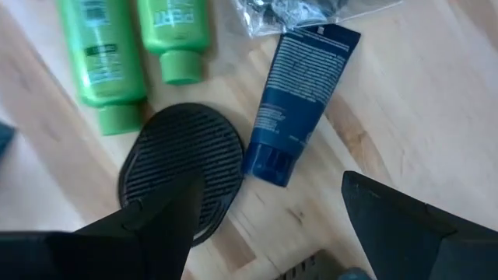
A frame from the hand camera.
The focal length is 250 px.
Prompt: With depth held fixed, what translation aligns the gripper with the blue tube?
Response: Right by 18 mm, then up by 28 mm.

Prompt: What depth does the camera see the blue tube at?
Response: Roughly 144 mm.

